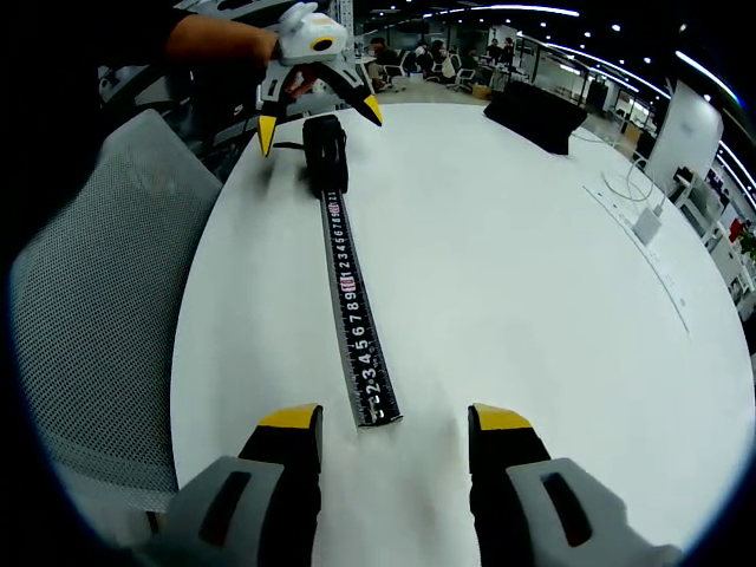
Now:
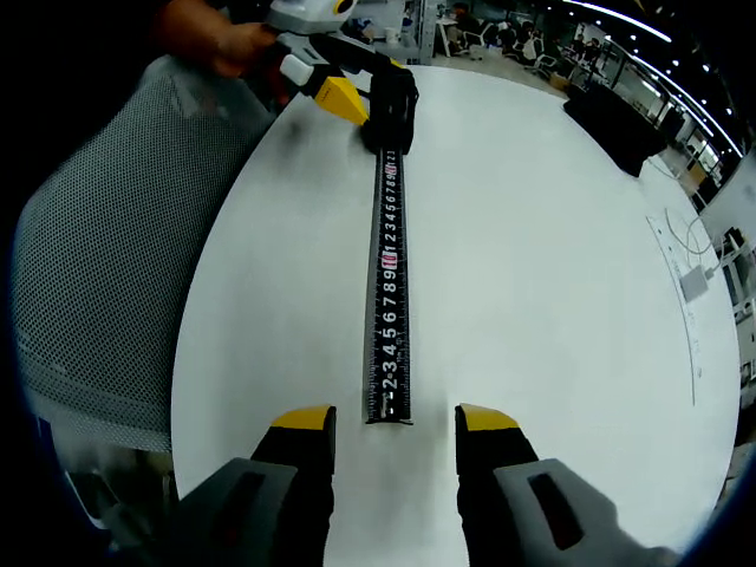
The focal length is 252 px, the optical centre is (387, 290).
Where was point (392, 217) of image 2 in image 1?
[343, 248]
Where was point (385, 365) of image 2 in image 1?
[365, 373]
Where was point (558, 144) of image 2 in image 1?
[483, 149]
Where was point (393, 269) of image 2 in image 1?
[353, 291]
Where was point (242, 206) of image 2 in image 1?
[209, 264]
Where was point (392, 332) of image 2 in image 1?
[364, 343]
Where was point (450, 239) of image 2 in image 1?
[397, 254]
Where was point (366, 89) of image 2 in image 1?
[300, 141]
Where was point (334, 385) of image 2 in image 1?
[322, 402]
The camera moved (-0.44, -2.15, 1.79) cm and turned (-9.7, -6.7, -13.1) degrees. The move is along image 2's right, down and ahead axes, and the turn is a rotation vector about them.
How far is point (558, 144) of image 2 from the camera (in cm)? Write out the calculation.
In image 1: (483, 149)
Lens distortion: too large to triangulate
Depth ~ 26.6 cm
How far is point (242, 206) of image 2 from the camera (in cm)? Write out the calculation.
In image 1: (209, 264)
Lens distortion: too large to triangulate
Depth ~ 20.6 cm
